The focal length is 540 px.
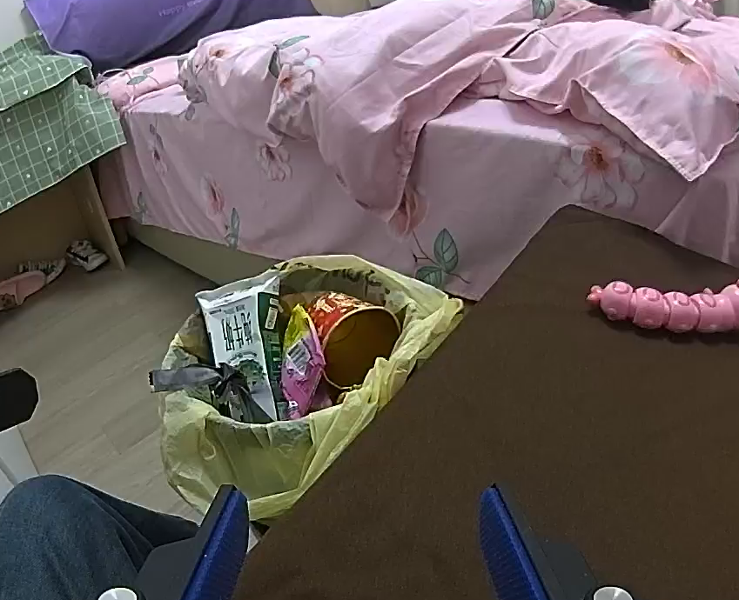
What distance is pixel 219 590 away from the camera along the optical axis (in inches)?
3.45

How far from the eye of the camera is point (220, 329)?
46.0 cm

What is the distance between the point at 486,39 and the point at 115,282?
1.462m

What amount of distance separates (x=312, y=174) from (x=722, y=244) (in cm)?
65.1

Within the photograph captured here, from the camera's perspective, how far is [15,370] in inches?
6.03

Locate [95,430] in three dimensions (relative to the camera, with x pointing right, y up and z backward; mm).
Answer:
(-631, -285, -1095)

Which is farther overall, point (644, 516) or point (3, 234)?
point (3, 234)

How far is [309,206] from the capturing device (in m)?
0.959

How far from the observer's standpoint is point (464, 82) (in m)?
0.674

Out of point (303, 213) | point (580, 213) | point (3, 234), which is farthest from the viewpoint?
point (3, 234)

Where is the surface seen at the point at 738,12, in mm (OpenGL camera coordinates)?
(1392, 1152, -1479)

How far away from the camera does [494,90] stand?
0.663 metres

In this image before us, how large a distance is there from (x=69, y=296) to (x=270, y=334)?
5.041ft

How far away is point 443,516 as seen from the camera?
26.1 centimetres

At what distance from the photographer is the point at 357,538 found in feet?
0.832

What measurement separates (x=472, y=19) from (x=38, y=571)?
0.802 m

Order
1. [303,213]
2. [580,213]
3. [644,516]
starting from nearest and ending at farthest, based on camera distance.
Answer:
[644,516]
[580,213]
[303,213]

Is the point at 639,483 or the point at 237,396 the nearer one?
the point at 639,483

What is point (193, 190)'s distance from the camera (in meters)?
1.296

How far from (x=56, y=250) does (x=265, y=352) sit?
1.785 meters

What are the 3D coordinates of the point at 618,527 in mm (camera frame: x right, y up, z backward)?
(133, -117, -245)

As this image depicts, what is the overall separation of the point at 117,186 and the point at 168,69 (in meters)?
0.445
